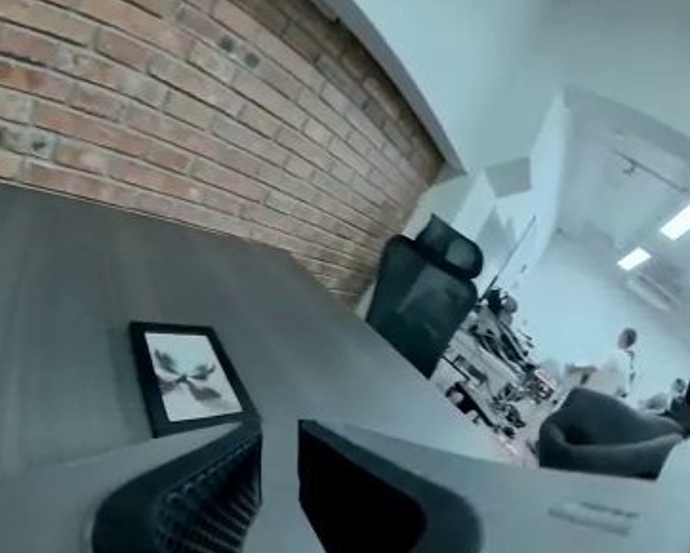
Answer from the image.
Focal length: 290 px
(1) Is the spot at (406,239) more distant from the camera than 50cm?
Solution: yes
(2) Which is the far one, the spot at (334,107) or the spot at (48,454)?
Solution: the spot at (334,107)
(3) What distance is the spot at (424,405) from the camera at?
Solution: 56.6cm
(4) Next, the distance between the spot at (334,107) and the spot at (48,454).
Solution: 96.4cm
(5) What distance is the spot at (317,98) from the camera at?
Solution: 75.4cm
